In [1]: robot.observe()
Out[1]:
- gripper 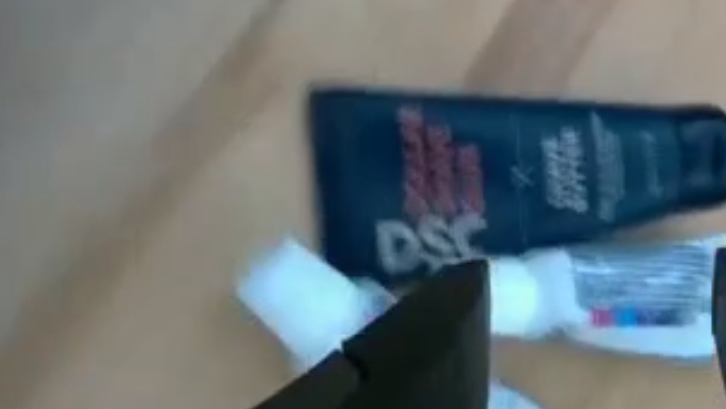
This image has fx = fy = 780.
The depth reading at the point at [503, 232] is 17.5cm.
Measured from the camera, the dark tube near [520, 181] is 17.4cm away.
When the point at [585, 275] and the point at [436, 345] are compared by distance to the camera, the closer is the point at [436, 345].
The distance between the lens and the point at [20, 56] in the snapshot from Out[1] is 15.9cm.
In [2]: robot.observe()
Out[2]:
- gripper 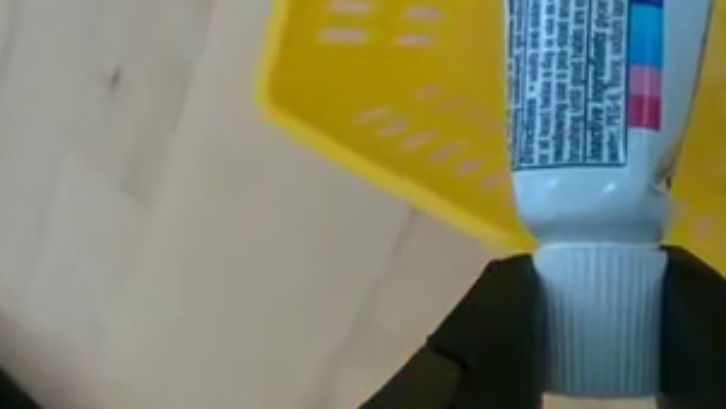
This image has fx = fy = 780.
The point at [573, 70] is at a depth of 8.5cm.
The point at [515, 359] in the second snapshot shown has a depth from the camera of 7.2cm.
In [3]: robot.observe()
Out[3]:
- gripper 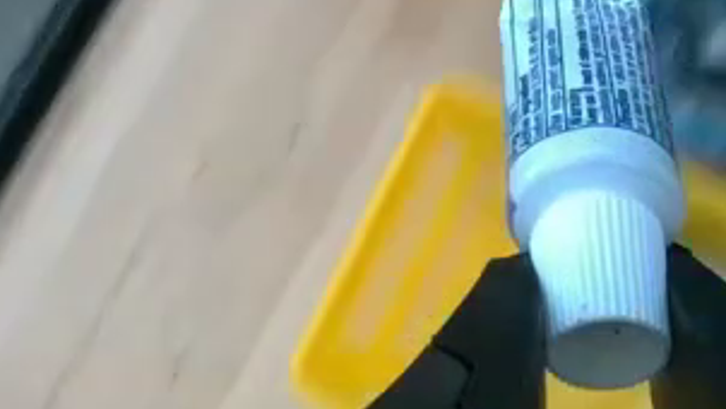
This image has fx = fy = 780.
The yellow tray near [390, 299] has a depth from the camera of 26.9cm.
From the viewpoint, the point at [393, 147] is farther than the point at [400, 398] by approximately 26.5cm.
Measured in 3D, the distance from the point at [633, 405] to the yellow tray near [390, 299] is 8.7cm.
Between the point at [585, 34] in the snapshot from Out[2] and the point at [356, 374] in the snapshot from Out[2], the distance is 19.4cm.
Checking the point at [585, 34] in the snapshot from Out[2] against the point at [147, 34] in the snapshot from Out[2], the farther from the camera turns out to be the point at [147, 34] in the snapshot from Out[2].
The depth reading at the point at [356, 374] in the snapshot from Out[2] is 26.2cm.
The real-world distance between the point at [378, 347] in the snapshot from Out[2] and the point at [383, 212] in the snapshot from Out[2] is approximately 4.4cm.
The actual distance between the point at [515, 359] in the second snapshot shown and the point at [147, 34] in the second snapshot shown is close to 24.0cm.
